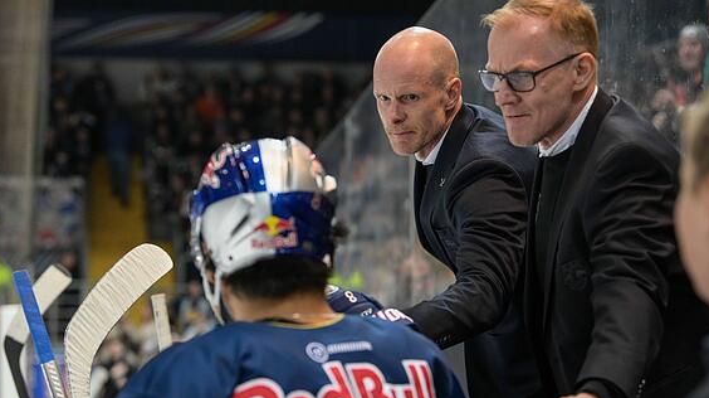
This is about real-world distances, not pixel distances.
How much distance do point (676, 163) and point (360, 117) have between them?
9100 mm

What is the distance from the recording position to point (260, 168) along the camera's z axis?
2.97m

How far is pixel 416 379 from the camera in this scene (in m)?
2.95

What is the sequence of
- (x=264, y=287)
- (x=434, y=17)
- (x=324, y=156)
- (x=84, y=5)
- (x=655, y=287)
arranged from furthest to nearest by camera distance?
1. (x=84, y=5)
2. (x=324, y=156)
3. (x=434, y=17)
4. (x=655, y=287)
5. (x=264, y=287)

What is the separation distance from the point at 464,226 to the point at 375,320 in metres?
1.41

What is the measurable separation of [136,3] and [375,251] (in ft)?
39.9

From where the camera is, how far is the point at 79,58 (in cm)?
3123

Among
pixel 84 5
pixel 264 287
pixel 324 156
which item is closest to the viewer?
pixel 264 287

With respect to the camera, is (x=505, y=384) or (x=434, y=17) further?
(x=434, y=17)

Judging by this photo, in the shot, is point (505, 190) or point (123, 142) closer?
point (505, 190)

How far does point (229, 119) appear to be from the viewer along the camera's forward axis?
30.8m

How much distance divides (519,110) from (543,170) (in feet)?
0.41

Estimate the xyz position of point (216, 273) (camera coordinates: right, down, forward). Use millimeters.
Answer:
(-153, 83, 2934)

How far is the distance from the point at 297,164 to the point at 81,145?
27084 millimetres

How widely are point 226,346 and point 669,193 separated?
3.81 feet

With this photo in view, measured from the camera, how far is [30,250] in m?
16.4

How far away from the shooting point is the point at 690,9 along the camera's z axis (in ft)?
15.4

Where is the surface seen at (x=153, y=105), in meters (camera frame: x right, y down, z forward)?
(-2.35, -1.10, 30.80)

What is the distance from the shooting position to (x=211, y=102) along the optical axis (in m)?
31.1

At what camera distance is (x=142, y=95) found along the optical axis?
31.4 metres

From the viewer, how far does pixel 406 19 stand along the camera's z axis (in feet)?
83.1

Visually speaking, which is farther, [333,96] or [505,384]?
[333,96]

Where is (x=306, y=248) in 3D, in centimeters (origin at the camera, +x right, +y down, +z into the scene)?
(-5, 5, 291)
